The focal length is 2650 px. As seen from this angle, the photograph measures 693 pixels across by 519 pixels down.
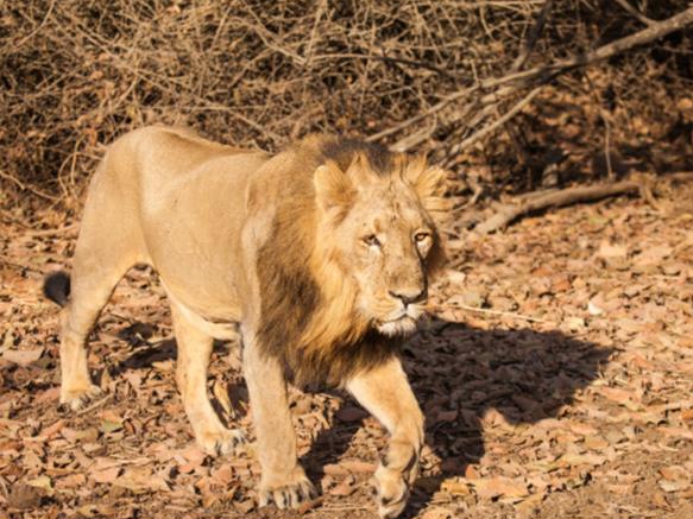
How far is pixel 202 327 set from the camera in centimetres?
1238

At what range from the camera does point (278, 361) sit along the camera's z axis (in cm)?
1013

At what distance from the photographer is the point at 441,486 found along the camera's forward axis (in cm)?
1071

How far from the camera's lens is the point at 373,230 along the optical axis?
9.51 m

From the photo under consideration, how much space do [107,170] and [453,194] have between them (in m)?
8.21

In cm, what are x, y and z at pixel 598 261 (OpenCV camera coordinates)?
(166, 2, 1743)

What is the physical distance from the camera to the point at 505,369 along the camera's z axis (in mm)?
13617

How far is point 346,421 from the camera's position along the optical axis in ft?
40.3

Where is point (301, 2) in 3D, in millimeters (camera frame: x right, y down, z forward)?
(-321, -1823, 18828)

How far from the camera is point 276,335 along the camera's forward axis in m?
10.1

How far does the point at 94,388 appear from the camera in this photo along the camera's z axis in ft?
41.8

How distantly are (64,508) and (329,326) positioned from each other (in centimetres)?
129

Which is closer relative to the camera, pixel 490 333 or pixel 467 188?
pixel 490 333

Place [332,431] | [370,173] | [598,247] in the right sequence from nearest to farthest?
[370,173], [332,431], [598,247]

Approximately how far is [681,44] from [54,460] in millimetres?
13379

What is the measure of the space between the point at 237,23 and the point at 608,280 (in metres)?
3.25

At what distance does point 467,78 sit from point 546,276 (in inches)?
85.3

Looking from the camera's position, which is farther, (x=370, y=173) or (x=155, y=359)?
(x=155, y=359)

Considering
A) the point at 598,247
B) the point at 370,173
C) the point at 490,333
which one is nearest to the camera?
the point at 370,173

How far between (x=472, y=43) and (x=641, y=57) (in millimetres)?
4712

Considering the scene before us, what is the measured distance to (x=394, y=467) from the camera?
963 cm

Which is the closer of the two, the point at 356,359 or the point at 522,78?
the point at 356,359

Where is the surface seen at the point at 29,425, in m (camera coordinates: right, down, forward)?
(-1.44, 0.75, 12.03)
